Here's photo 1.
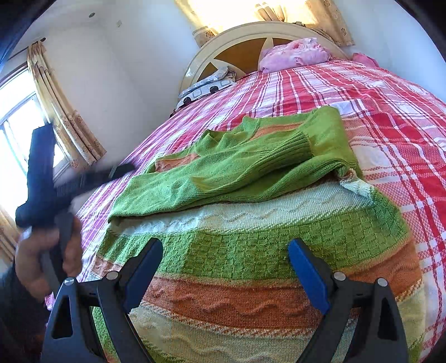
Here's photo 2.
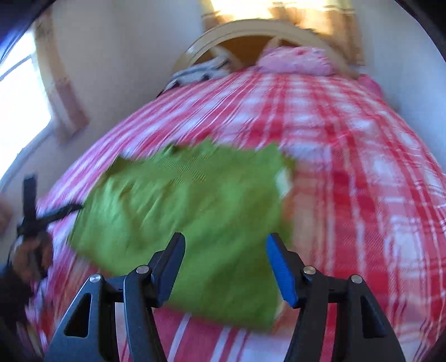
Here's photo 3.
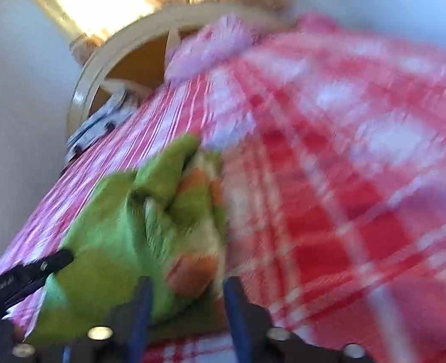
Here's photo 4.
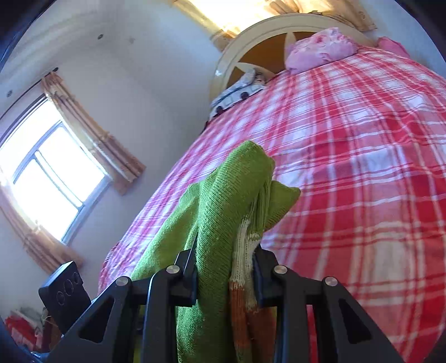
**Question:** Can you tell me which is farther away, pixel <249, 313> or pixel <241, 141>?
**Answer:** pixel <241, 141>

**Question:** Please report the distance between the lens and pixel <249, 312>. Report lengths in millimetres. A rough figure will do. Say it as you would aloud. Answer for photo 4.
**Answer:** seventy-one millimetres

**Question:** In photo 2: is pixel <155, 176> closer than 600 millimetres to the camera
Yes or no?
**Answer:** yes

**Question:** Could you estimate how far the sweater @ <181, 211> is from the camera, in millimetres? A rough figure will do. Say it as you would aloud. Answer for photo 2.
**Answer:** two hundred eleven millimetres

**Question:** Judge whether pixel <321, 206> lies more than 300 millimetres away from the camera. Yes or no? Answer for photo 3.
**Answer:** no

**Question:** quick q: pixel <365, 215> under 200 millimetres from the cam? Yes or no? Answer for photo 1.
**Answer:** yes

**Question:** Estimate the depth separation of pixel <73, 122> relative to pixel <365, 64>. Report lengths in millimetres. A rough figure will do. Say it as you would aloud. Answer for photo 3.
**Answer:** one thousand three hundred seventy millimetres

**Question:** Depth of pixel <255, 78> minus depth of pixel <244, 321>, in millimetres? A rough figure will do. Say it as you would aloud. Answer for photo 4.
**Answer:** one thousand one hundred thirty-three millimetres

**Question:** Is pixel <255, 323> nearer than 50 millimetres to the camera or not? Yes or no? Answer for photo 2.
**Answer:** no

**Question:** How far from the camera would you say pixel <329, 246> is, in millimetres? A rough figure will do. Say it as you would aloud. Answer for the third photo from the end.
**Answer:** one hundred fifty-four millimetres

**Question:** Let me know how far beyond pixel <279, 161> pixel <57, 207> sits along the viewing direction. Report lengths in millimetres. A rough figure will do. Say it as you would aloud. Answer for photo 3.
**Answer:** three hundred eighty-seven millimetres

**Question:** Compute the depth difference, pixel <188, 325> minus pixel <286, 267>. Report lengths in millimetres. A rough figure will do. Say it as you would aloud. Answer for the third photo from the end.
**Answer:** forty-eight millimetres

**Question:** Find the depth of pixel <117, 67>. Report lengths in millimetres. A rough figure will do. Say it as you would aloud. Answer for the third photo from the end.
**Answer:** one thousand three hundred eight millimetres

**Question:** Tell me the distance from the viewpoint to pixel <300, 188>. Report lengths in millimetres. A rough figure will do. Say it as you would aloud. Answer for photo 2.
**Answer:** two hundred twenty-three millimetres

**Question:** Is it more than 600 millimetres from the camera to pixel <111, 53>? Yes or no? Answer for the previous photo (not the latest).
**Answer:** yes

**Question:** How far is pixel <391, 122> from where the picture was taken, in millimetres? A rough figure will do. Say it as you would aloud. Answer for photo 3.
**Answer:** two hundred six millimetres

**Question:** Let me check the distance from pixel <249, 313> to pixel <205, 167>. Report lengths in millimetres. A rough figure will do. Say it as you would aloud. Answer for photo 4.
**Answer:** five hundred ninety millimetres

